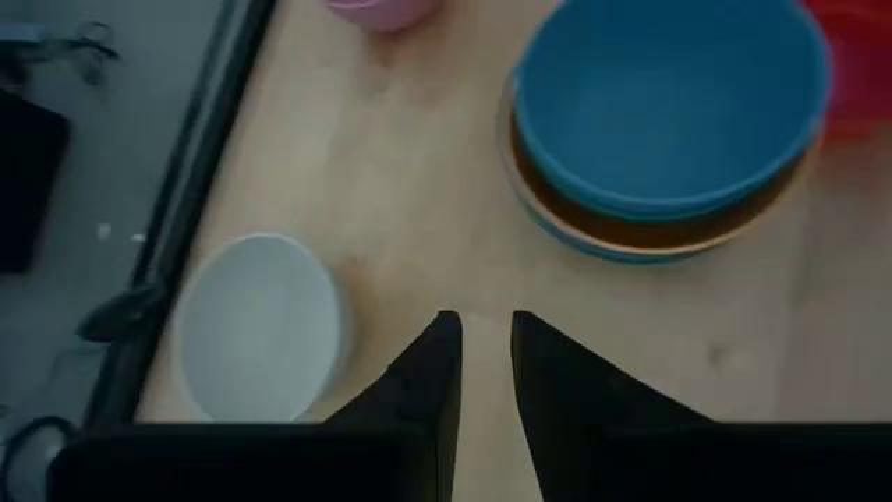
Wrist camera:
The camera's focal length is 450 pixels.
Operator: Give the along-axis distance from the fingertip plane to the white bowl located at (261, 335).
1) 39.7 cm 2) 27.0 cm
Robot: 2
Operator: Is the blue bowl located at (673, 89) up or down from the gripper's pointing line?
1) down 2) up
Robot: 2
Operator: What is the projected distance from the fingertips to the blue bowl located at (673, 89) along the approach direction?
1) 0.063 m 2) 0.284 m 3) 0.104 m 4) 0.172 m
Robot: 4
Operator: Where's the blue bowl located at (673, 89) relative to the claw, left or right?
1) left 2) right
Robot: 2
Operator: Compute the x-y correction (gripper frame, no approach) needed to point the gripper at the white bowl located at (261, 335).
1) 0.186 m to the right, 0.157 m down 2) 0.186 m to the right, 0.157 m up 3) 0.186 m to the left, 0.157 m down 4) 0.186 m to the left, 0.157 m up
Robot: 3
